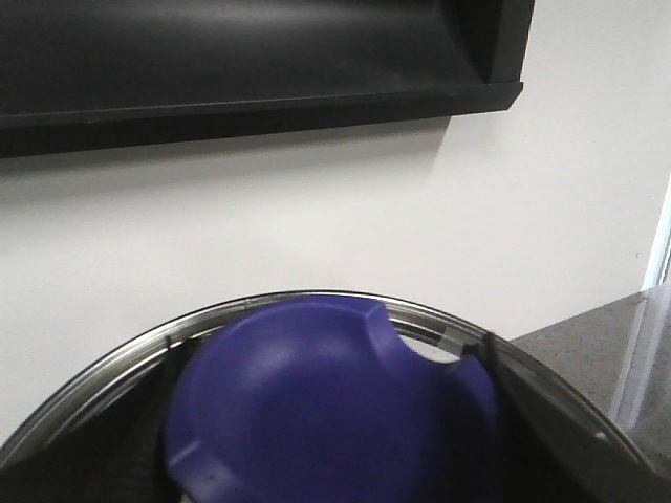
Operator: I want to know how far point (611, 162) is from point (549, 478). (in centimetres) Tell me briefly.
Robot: A string stretched from point (611, 162) to point (549, 478) would measure 65.1 cm.
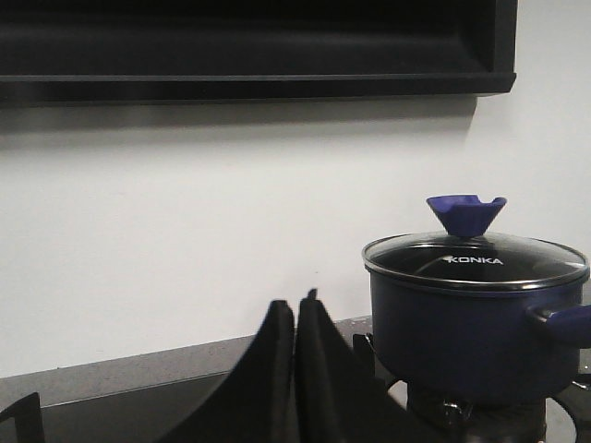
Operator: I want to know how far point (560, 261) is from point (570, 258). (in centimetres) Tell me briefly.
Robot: A string stretched from point (560, 261) to point (570, 258) would measure 1.8 cm.
